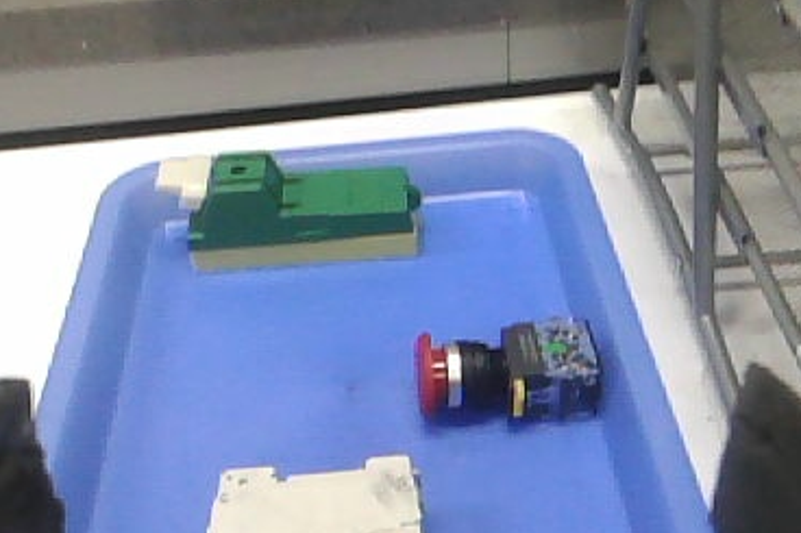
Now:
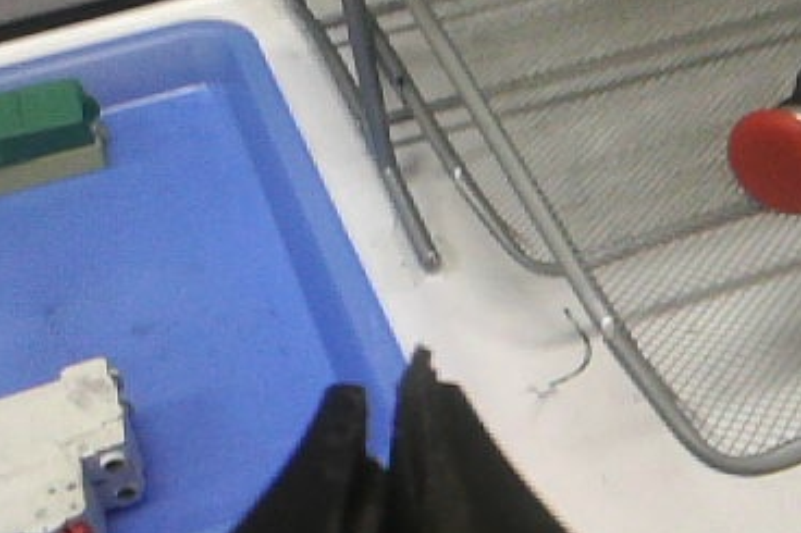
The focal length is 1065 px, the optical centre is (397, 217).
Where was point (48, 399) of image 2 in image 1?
[353, 485]
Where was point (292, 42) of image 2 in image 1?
[612, 162]
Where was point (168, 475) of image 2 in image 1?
out of view
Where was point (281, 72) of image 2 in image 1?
[597, 193]
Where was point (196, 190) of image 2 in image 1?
[503, 297]
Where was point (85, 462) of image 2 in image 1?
out of view
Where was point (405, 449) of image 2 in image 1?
on the gripper
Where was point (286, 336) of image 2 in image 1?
[580, 468]
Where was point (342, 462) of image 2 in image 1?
on the gripper
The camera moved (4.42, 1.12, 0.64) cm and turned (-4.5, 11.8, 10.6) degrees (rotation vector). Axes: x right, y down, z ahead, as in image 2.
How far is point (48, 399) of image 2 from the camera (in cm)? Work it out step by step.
Same point in image 1: (353, 485)
Lens distortion: small
Corrected for the turn = (353, 485) rotated by (4.5, -11.8, -10.6) degrees = (176, 427)
Parallax in x = 176 - 48 = 128 px
Pixels from centre = 176 - 397 = -221 px
Depth = (focal length × move right - pixels from centre × move ahead) / parallax = (1065 × 4.42 - (-221) × 0.64) / 128 = (4707.3 - (-141.44)) / 128 = 4848.74 / 128 = 37.9 cm
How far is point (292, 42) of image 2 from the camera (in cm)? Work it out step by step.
Same point in image 1: (612, 162)
Lens distortion: small
Corrected for the turn = (612, 162) rotated by (4.5, -11.8, -10.6) degrees = (370, 61)
Parallax in x = 370 - 292 = 78 px
Pixels from centre = 370 - 397 = -27 px
Depth = (focal length × move right - pixels from centre × move ahead) / parallax = (1065 × 4.42 - (-27) × 0.64) / 78 = (4707.3 - (-17.28)) / 78 = 4724.58 / 78 = 60.6 cm
